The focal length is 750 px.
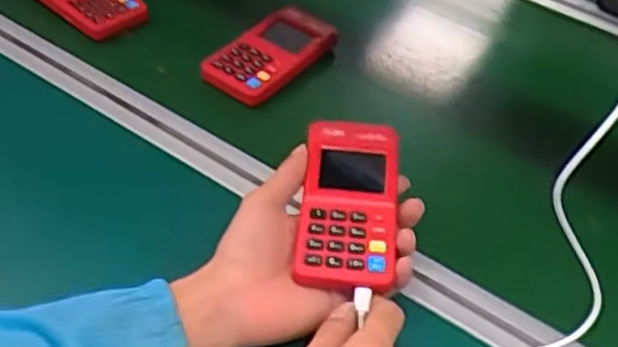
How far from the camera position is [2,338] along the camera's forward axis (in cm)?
44.2

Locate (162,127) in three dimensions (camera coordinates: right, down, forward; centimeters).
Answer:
(-12.8, -4.1, 65.5)

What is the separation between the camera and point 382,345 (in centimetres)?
44.4

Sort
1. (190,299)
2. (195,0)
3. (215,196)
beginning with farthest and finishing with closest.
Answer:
(195,0) > (215,196) > (190,299)

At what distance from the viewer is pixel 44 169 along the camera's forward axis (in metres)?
0.689

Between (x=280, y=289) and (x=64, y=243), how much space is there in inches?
10.83

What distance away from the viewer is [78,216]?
0.679m

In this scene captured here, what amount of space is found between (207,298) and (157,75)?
0.968 ft

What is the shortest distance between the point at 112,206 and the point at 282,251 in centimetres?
22.3

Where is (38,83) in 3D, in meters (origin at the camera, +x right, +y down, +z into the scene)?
(-0.245, -0.081, 0.677)

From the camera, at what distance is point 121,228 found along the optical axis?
66.4cm

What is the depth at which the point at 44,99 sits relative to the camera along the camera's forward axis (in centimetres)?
67.4

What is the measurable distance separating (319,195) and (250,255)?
0.240 feet

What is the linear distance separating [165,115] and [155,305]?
23.9 cm

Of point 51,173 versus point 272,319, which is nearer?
point 272,319

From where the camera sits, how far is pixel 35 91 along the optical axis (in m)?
0.676

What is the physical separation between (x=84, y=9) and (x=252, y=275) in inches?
14.66

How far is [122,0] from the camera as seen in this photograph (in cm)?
73.7

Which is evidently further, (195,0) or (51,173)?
(195,0)

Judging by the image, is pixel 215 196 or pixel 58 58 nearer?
pixel 215 196

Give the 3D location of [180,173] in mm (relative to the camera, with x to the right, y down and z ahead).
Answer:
(-109, 0, 636)

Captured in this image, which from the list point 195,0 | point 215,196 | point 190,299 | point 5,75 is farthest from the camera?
point 195,0

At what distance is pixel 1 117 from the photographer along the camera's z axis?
698 mm
